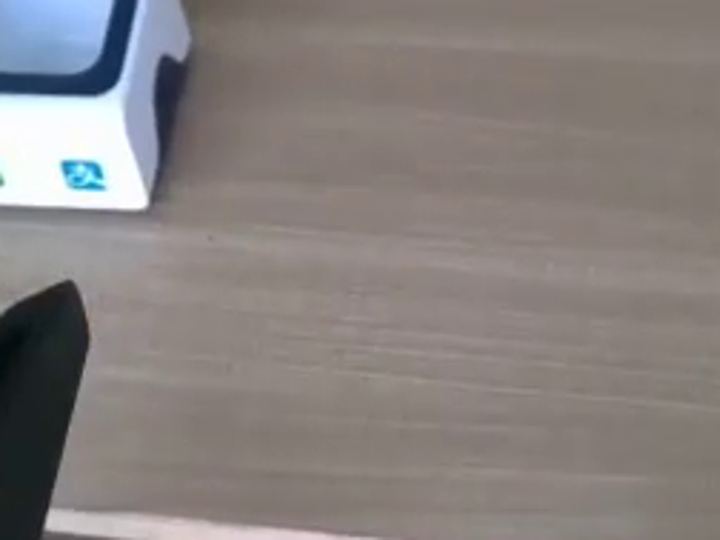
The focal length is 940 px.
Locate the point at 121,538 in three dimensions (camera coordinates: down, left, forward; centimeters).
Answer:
(11.5, 10.1, 38.9)

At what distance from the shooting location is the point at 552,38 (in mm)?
496

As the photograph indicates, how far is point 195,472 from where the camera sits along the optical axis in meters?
0.36

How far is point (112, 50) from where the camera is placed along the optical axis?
40.1 cm

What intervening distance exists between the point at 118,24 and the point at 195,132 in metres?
0.07

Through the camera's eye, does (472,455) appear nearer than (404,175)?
Yes

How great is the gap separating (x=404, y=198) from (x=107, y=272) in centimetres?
13.7

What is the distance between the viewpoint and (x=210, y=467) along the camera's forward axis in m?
0.36

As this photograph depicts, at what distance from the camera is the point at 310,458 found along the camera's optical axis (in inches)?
14.14

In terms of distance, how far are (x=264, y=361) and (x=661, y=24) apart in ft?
0.93

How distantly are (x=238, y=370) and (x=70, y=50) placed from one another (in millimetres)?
153

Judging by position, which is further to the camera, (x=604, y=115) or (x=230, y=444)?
(x=604, y=115)

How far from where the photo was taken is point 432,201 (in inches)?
17.03

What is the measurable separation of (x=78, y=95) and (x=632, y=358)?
25.2 centimetres

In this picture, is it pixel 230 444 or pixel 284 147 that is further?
pixel 284 147

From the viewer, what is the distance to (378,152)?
450 mm

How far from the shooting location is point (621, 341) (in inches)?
15.30

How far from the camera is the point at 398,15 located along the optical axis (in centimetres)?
50.7

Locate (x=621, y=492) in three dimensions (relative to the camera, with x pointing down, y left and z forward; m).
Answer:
(0.086, -0.101, 0.351)

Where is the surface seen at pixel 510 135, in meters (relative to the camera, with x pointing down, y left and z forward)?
(-0.064, -0.073, 0.456)
